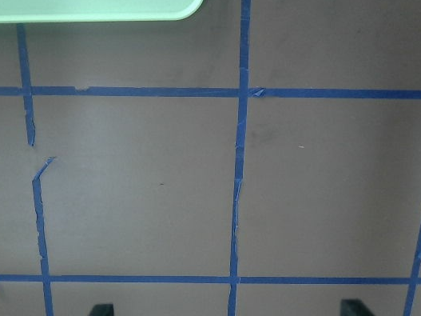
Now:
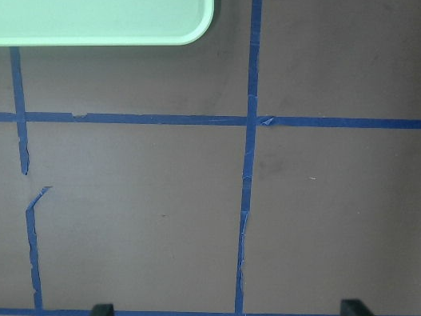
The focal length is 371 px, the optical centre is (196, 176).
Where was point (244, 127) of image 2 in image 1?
[237, 98]
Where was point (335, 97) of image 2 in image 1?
[321, 69]
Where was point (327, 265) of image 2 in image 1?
[315, 229]
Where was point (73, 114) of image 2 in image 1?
[76, 88]
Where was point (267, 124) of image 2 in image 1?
[258, 95]
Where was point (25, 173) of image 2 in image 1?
[32, 144]
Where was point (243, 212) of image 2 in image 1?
[236, 180]
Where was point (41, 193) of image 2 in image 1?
[47, 163]
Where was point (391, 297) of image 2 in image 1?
[377, 259]
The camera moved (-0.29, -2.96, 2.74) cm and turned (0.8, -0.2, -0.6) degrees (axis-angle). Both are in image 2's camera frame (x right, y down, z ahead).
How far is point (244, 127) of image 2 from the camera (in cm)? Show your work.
Same point in image 1: (237, 98)
Lens distortion: small
Without the rotation = (237, 98) rotated by (-0.8, 0.2, 0.6) degrees = (239, 104)
Disparity in y = 104 - 127 = -23 px
Pixels from centre = 104 - 176 = -72 px
Depth = (focal length * move down - pixels from centre * move ahead) / disparity = (371 * (-2.96) - (-72) * 2.74) / (-23) = (-1098.16 - (-197.28)) / (-23) = -900.88 / (-23) = 39.2 cm
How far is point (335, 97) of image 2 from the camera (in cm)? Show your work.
Same point in image 1: (321, 69)
Lens distortion: small
Without the rotation = (321, 69) rotated by (-0.8, 0.2, 0.6) degrees = (323, 76)
Disparity in y = 76 - 97 = -21 px
Pixels from centre = 76 - 176 = -100 px
Depth = (focal length * move down - pixels from centre * move ahead) / disparity = (371 * (-2.96) - (-100) * 2.74) / (-21) = (-1098.16 - (-274)) / (-21) = -824.16 / (-21) = 39.2 cm
